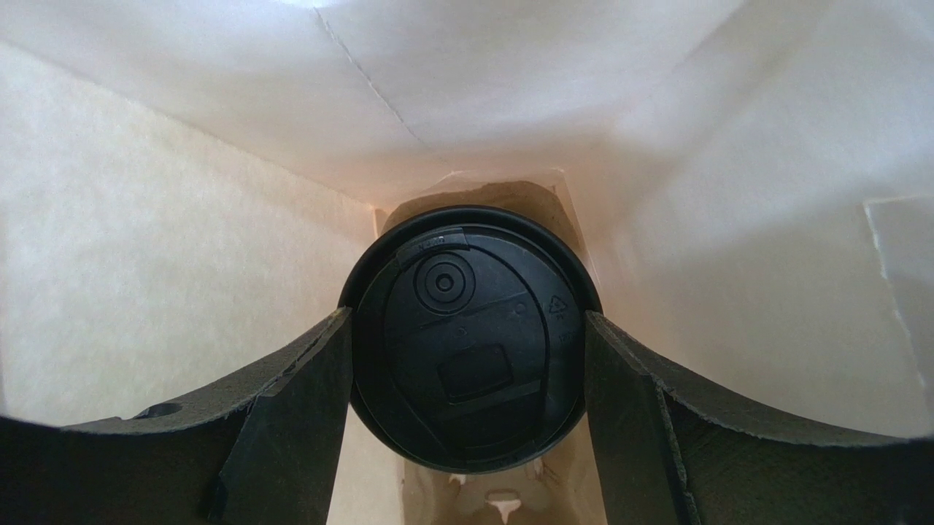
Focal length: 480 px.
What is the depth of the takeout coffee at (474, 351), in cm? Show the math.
Real size: about 8.0 cm
Edge pixels: (459, 206), (488, 470)
Apparent size = sqrt((488 - 459)^2 + (470 - 206)^2) = 266 px
Distance from the camera = focal length * real size / apparent size = 480 * 8.0 / 266 = 14.4 cm
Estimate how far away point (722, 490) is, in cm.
6.6
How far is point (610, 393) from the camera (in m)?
0.118
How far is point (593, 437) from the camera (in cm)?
13.6
